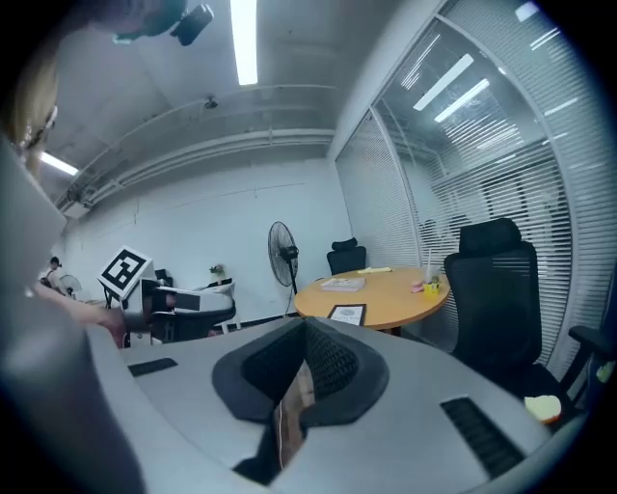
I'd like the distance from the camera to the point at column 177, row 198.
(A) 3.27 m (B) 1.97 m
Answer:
(B)
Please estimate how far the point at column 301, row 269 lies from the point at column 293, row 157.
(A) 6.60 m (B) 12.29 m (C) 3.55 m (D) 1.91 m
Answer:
(D)
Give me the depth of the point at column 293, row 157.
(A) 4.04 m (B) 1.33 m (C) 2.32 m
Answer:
(C)
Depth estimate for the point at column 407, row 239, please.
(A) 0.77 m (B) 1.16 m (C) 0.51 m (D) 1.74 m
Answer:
(B)
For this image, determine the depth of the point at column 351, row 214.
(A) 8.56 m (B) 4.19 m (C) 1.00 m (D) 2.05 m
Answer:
(D)
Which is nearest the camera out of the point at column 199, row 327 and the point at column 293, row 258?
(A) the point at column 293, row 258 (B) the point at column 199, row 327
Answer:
(B)
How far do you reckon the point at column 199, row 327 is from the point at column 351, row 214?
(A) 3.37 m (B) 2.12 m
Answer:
(B)
